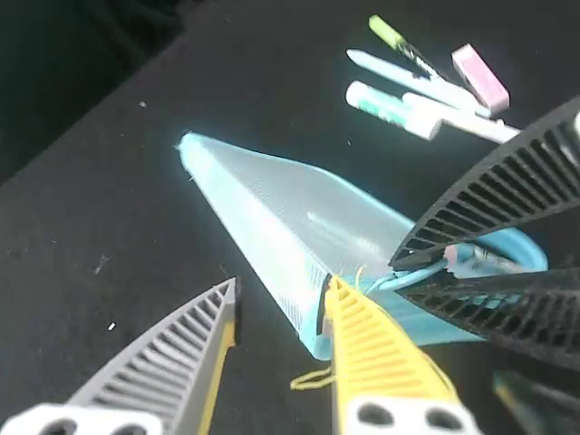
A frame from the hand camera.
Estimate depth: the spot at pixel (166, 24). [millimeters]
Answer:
~747 mm
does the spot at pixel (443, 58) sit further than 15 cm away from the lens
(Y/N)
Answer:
Y
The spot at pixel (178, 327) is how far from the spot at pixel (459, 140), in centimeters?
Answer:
~29 cm
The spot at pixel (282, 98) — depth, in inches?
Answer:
~17 in
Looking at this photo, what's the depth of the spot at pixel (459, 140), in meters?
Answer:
~0.33 m
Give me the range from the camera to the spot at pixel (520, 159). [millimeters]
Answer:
~114 mm
